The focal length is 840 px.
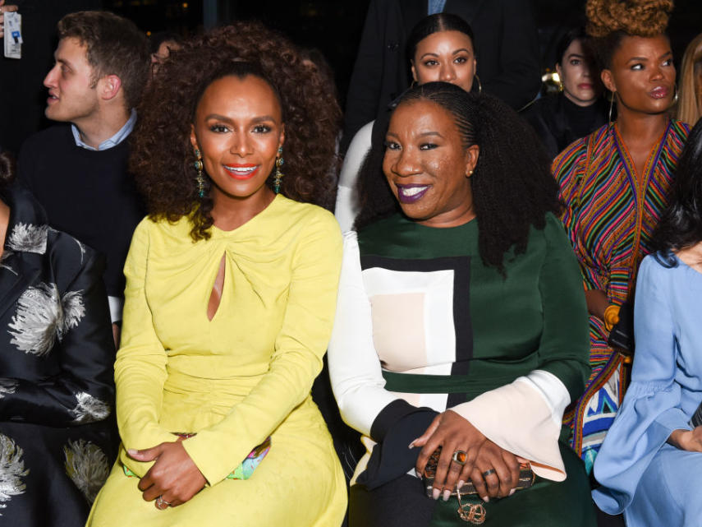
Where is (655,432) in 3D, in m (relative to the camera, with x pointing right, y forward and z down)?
(0.93, 2.55, 0.51)

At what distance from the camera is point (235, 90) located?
8.74 ft

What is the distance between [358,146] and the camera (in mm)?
3533

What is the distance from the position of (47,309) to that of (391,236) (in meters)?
1.13

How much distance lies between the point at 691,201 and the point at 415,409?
1102mm

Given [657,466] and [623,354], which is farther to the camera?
[623,354]

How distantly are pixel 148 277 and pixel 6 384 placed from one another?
526 mm

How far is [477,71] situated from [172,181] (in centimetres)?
195

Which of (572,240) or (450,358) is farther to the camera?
(572,240)

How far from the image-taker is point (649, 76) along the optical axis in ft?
11.8

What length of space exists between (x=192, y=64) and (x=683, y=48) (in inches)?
178

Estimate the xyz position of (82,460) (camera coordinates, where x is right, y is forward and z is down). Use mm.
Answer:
(-848, 2661, 623)

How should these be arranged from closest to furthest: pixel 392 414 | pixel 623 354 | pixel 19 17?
pixel 392 414, pixel 623 354, pixel 19 17

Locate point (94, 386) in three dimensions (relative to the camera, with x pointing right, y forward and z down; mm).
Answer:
(-824, 2700, 395)

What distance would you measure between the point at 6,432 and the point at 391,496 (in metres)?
1.17

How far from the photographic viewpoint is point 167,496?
88.2 inches

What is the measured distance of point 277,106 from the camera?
2718mm

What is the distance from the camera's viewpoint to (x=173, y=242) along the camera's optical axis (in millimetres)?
2720

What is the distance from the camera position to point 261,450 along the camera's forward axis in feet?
7.94

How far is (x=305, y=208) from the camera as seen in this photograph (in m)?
2.76

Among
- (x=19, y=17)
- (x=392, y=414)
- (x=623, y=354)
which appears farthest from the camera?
(x=19, y=17)

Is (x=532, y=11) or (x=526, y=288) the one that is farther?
(x=532, y=11)

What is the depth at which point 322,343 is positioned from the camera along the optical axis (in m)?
2.58
